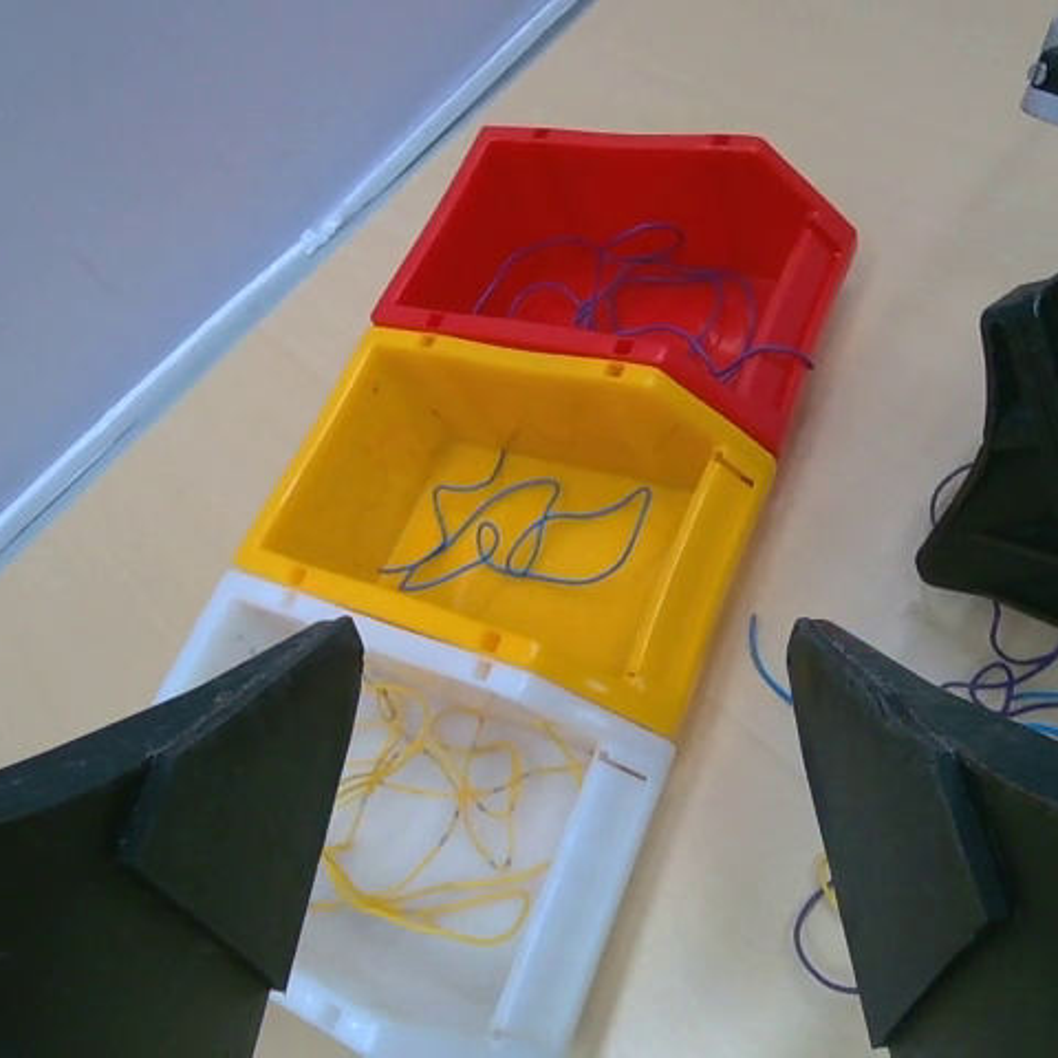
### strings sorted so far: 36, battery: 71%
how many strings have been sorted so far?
36 strings have been sorted so far.

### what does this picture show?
it's a gripper's view of a few plastic bins with coloured strings in them on a light tabletop.

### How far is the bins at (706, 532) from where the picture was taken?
0.327 metres

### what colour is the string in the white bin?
the string in the white bin is yellow.

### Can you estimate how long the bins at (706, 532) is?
0.179 metres

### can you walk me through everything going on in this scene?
three open plastic bins sit in a row on a pale tan surface, each with some thin cord or string inside. more bits of cord are lying loose off to the right, near a black object. two dark gripper fingers reach in from the bottom corners.

